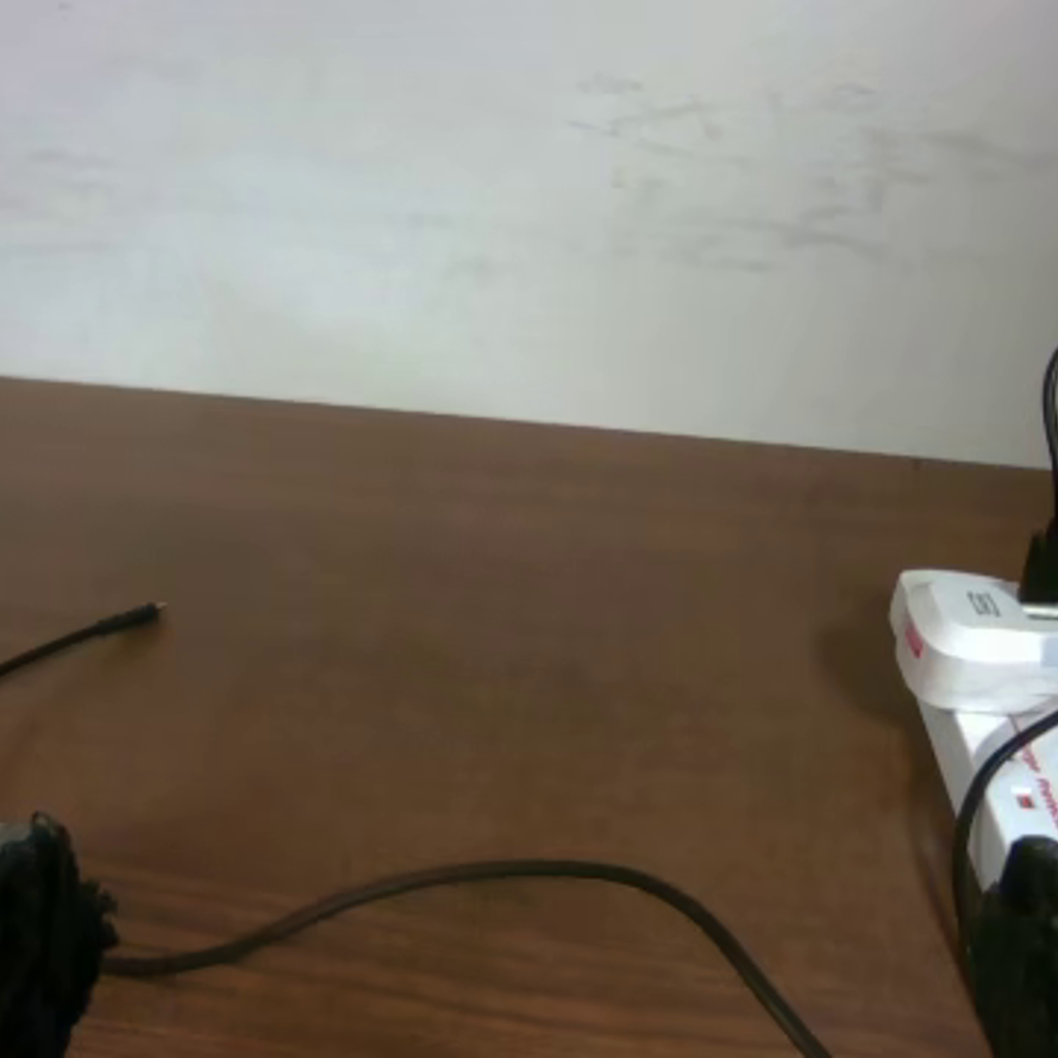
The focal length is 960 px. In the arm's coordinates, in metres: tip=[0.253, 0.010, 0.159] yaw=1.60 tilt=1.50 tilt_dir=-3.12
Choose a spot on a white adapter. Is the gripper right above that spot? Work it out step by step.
White adapter: pixel (1000, 662)
Spot straight below the gripper: below the image
Offset right in the image ≈ 0.168 m
Offset up in the image ≈ 0.210 m
Image right, in the arm's axes = (cos(yaw), sin(yaw)) = (cos(1.60), sin(1.60)) = (-0.029, 1.000)
Image up, in the arm's axes = (-sin(yaw), cos(yaw)) = (-1.000, -0.029)
Move = offset right × image right + offset up × image up = 0.168 × (-0.029, 1.000) + 0.210 × (-1.000, -0.029) = (-0.215, 0.162) m
New position = tip + move = (0.253, 0.010) + (-0.215, 0.162) = (0.038, 0.172) m
Distance to move = √((-0.215)² + 0.162²) = 0.269 m
Lined up (within 0.02 m)? 0.269 ≥ 0.02, so no
